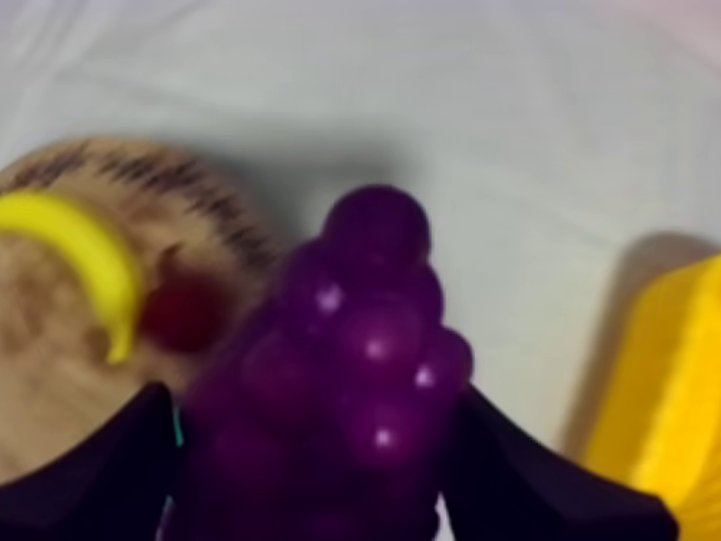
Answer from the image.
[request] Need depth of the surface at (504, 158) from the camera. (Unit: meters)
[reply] 0.321
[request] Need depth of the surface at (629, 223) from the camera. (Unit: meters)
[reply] 0.328
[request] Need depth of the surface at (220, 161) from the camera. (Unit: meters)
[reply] 0.312
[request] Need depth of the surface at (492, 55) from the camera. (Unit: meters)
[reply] 0.321
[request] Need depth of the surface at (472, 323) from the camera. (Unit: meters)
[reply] 0.319
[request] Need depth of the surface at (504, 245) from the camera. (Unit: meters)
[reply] 0.321
